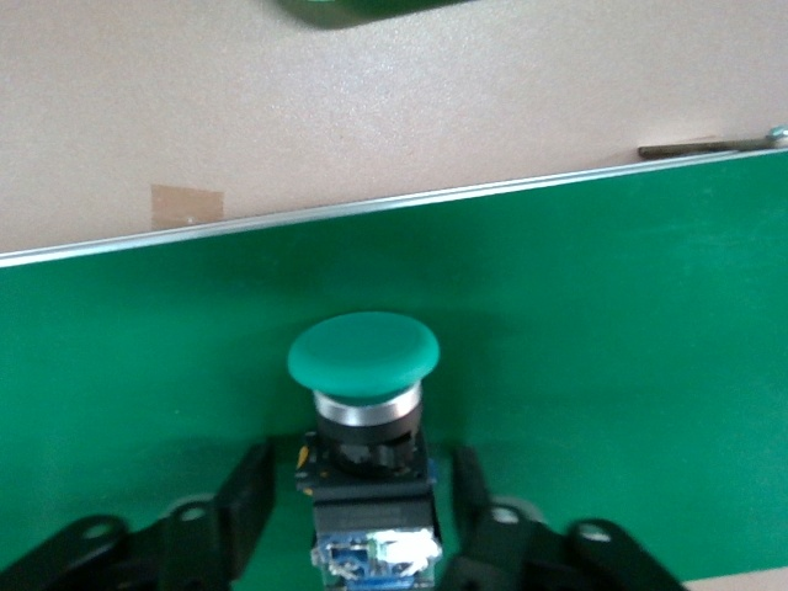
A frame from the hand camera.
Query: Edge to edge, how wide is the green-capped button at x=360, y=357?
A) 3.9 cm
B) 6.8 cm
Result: A
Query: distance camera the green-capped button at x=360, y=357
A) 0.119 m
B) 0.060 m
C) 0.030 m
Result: A
